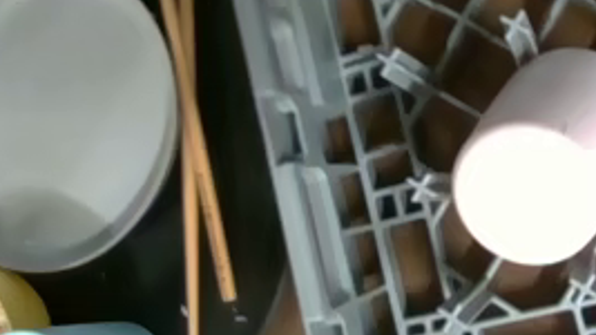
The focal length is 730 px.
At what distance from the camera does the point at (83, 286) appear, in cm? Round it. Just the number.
46
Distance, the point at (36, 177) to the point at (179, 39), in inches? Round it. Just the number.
5
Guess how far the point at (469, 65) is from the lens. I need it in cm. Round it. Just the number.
36
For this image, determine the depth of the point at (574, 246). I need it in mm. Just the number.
257
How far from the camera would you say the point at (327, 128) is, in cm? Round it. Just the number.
38
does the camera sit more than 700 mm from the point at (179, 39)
no
